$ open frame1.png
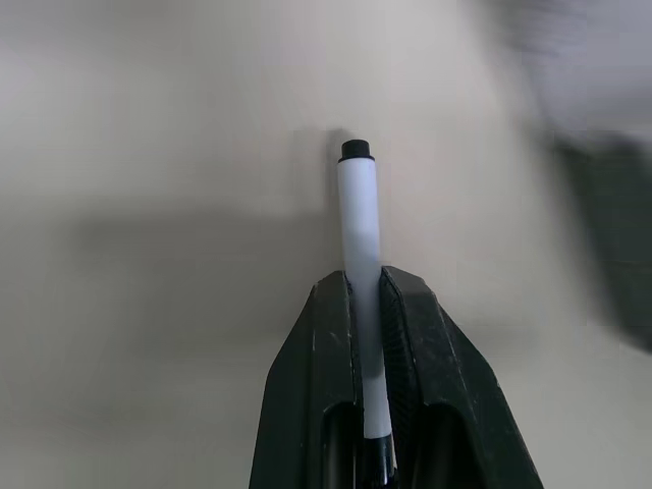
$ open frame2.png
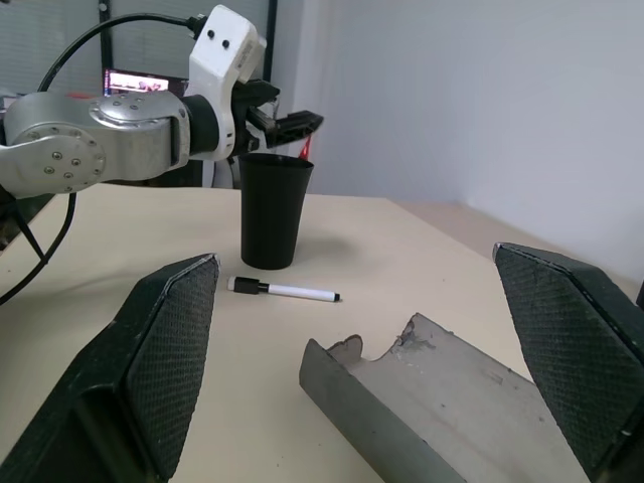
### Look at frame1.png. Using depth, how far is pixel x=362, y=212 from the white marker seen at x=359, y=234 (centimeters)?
0.6

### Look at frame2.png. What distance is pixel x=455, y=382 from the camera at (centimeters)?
29.2

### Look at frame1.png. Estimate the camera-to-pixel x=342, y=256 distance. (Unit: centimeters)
10.3

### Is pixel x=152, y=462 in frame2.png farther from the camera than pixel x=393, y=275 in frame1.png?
no

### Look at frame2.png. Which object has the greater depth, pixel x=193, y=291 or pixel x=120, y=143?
pixel x=120, y=143

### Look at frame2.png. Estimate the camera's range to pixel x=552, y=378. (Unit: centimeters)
7.7

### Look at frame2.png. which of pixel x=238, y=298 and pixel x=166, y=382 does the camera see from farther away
pixel x=238, y=298

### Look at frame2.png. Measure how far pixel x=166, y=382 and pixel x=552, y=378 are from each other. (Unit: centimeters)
7.2

